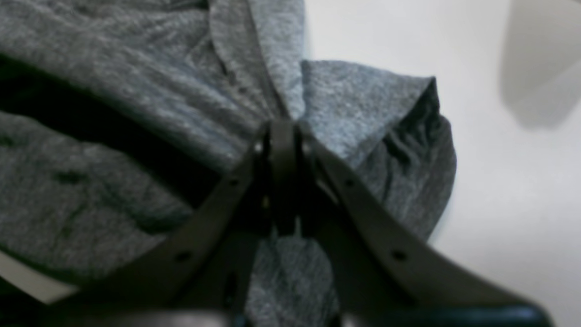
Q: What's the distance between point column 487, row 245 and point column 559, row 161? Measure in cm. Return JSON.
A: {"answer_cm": 9.5}
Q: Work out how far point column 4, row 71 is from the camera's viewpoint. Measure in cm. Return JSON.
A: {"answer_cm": 15.2}
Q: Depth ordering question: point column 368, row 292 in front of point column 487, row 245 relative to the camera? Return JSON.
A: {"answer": true}
